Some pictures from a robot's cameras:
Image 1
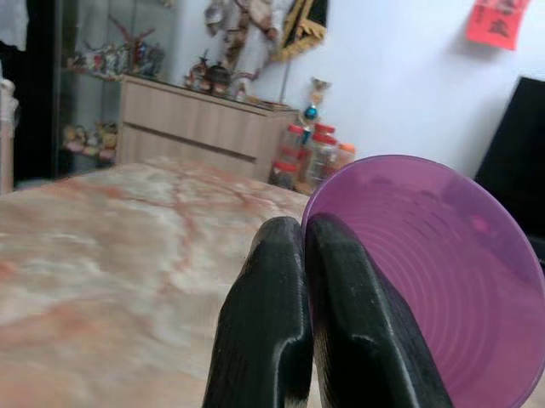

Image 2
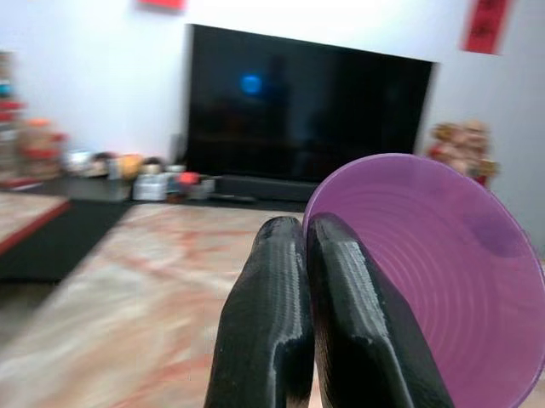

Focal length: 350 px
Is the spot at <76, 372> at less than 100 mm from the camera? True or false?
false
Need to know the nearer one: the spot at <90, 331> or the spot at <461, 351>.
the spot at <461, 351>
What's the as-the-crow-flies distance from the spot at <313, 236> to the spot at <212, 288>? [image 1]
380 mm
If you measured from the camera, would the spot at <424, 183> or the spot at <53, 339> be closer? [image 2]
the spot at <424, 183>
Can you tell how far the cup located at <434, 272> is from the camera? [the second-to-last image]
125 mm
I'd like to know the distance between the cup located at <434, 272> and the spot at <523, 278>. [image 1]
27 mm
